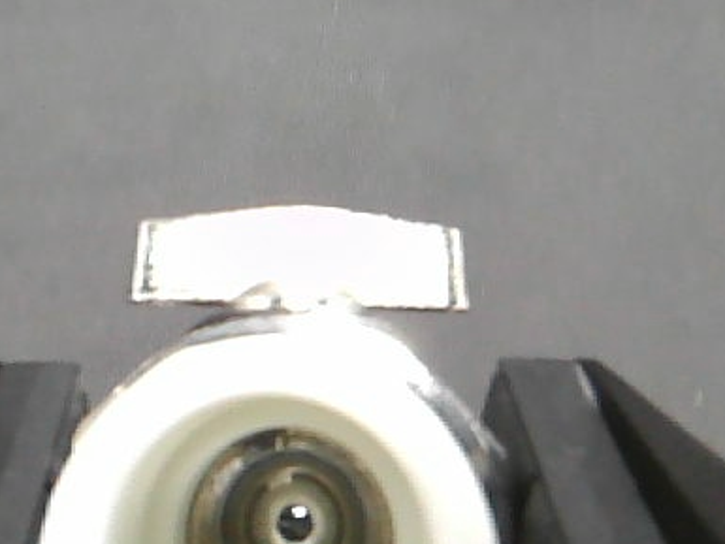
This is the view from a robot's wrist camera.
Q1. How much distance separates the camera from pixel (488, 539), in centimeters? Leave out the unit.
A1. 9.7

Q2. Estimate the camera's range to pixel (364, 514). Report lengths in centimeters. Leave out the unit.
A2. 10.4

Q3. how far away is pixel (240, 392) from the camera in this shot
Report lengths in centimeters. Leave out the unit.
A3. 9.9

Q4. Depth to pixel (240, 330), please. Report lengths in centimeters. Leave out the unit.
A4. 10.3

